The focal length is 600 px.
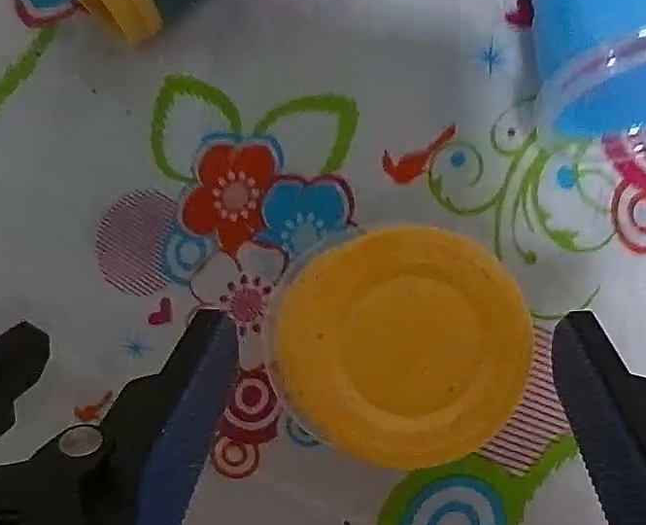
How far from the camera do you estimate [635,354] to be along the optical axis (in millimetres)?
200

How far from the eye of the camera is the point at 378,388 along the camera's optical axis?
125mm

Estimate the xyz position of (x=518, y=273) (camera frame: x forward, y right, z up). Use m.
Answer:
(0.204, 0.069, -0.005)

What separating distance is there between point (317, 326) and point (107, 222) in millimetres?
114

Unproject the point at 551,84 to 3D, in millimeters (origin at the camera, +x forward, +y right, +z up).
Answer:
(166, 69, 53)

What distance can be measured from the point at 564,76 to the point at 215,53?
128 millimetres

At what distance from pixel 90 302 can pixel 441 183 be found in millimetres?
133

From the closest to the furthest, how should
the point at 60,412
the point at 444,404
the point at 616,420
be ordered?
1. the point at 616,420
2. the point at 444,404
3. the point at 60,412

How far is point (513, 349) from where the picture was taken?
12.4 centimetres

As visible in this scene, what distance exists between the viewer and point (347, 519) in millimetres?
195

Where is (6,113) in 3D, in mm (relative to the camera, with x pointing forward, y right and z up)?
(212, -130, 54)

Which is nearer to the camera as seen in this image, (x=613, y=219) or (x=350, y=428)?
(x=350, y=428)

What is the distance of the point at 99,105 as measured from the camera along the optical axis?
212 millimetres

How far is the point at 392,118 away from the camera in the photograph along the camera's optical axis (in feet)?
0.69

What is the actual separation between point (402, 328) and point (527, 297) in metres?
0.10

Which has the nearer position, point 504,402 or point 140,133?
point 504,402

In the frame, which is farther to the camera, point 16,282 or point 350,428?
point 16,282

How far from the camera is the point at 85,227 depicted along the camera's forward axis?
207 mm

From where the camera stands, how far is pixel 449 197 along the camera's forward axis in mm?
208

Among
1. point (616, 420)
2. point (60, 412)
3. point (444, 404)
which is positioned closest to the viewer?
point (616, 420)

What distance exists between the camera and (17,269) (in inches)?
8.10

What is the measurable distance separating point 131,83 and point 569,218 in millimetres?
173

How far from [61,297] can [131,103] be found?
7.7 cm
